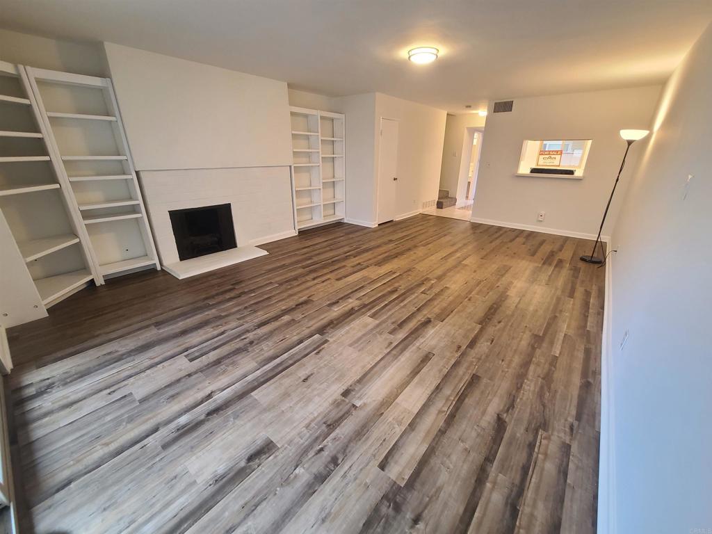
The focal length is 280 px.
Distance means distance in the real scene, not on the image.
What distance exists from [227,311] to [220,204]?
208 cm

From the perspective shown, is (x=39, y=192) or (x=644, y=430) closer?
(x=644, y=430)

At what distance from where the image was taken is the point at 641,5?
2016mm

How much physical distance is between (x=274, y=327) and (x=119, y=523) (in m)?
1.49

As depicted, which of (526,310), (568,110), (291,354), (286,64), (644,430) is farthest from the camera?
(568,110)

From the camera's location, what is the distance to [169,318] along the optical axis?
2.69m

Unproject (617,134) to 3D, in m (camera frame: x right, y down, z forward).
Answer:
(4.22, -2.13, 4.58)

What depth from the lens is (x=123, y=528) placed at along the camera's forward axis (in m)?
1.19

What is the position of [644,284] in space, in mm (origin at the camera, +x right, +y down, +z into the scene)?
(1839, 109, 1813)

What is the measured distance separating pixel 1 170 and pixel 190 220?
1698 millimetres

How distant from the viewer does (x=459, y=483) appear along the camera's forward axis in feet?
4.44

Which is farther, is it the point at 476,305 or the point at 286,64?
the point at 286,64

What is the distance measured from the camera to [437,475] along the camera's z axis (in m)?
1.39

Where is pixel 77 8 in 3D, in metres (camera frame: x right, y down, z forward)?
(-2.18, -2.02, 2.22)

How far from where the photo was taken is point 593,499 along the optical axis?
4.22 feet

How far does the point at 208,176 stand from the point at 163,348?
263cm

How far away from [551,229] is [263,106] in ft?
18.3

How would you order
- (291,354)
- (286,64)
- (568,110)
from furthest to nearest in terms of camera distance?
(568,110)
(286,64)
(291,354)

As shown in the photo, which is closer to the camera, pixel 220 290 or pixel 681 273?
pixel 681 273

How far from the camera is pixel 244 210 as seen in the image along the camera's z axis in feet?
14.9

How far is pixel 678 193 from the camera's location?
1733 millimetres

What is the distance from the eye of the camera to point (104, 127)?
3.26 m

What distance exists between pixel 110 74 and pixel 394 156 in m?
4.54
